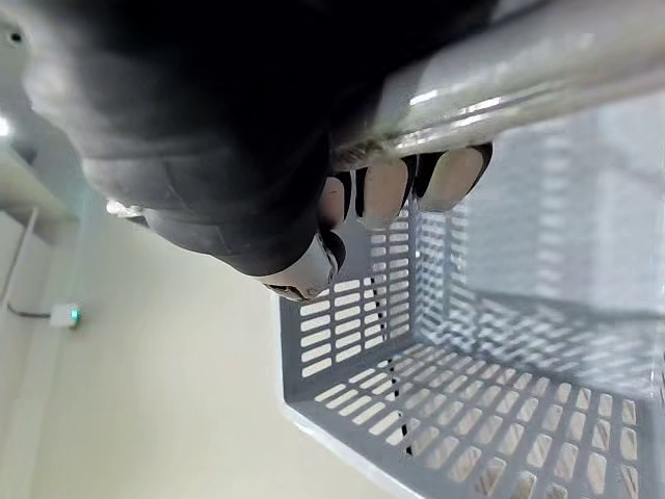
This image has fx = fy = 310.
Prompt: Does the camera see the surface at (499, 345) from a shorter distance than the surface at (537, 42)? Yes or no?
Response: no

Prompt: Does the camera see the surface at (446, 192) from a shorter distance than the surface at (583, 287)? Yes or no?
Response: yes

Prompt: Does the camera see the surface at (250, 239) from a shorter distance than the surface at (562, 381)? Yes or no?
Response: yes

